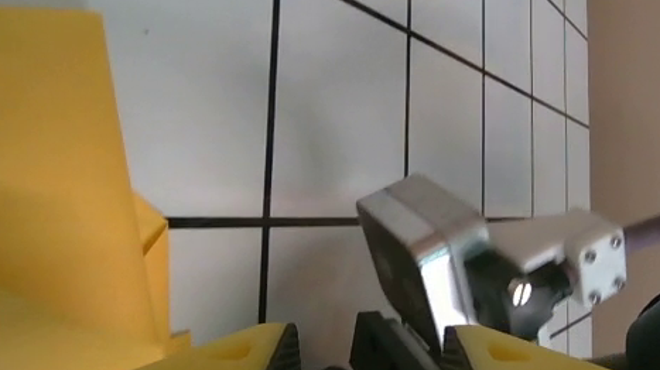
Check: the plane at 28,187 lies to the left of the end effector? Yep.
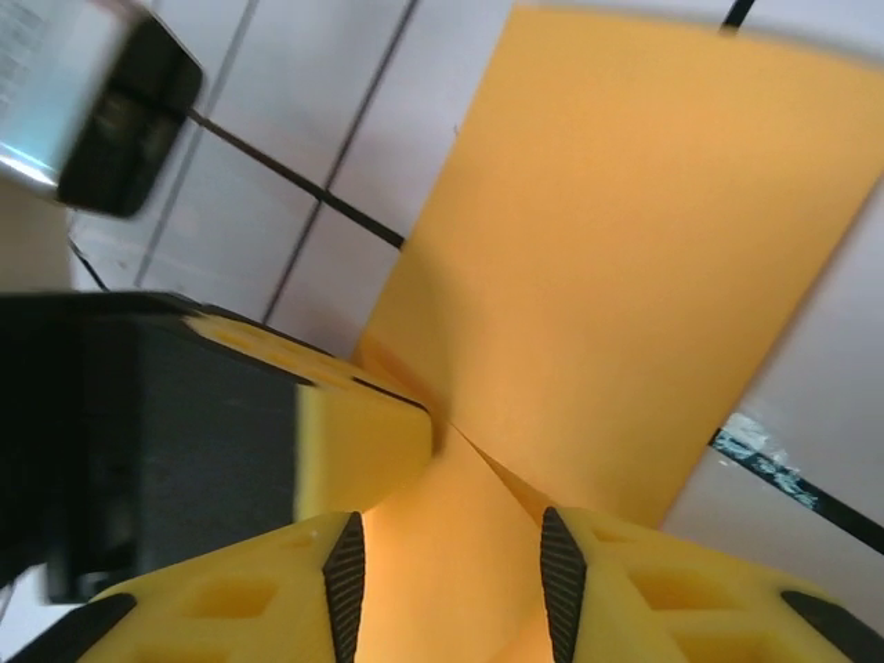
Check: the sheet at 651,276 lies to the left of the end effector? Nope.
